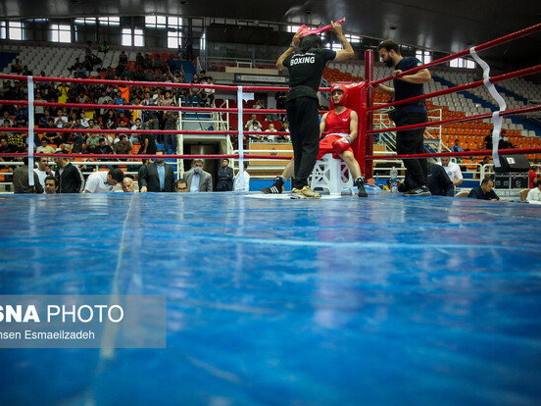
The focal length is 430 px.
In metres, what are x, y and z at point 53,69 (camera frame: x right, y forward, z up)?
(-7.10, 13.94, 4.38)

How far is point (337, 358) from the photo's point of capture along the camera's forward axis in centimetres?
42

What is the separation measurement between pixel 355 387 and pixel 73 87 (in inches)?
477

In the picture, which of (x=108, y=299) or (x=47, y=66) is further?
(x=47, y=66)

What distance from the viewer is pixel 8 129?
3.14 meters

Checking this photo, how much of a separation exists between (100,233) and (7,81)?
1264 centimetres

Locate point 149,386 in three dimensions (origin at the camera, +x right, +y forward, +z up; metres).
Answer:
(-0.10, 0.37, -0.16)

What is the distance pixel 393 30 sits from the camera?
14014 millimetres

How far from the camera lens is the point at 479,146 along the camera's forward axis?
13.5 metres

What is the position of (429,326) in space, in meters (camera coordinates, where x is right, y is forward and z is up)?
(0.18, 0.50, -0.14)

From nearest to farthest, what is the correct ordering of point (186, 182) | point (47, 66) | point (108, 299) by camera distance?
point (108, 299) < point (186, 182) < point (47, 66)

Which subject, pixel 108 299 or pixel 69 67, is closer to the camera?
pixel 108 299

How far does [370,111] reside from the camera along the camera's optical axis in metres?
3.83

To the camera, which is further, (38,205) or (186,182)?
(186,182)

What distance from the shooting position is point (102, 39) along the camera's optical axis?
1705cm

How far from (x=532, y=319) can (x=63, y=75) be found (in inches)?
608

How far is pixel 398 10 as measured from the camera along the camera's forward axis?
12.3 m

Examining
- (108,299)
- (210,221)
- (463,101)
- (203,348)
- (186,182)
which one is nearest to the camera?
(203,348)

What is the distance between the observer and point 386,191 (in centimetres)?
368

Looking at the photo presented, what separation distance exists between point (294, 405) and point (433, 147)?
452 inches

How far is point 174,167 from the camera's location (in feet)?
25.6

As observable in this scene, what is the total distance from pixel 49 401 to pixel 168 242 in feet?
2.34

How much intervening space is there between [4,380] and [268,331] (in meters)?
0.26
